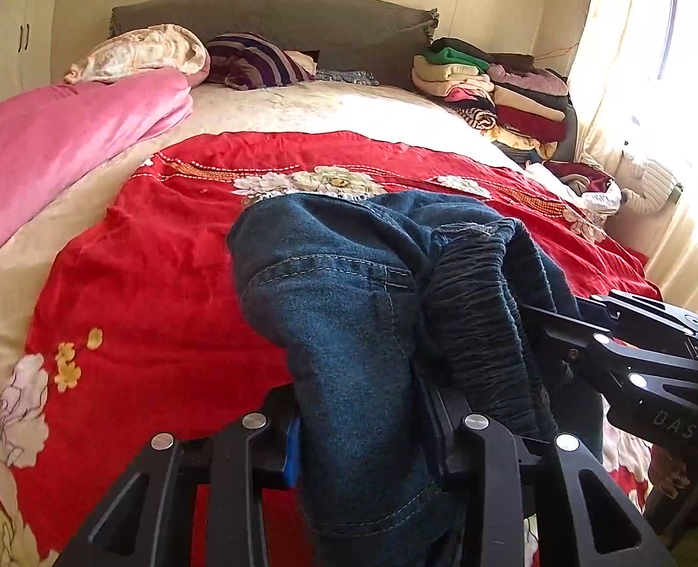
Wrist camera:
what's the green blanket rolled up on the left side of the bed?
it's pink, not green
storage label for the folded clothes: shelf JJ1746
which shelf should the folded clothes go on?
shelf JJ1746
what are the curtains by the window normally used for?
they're used to block light and give some privacy.
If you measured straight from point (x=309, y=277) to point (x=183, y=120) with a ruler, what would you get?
83.2 cm
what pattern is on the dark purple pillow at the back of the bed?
stripes
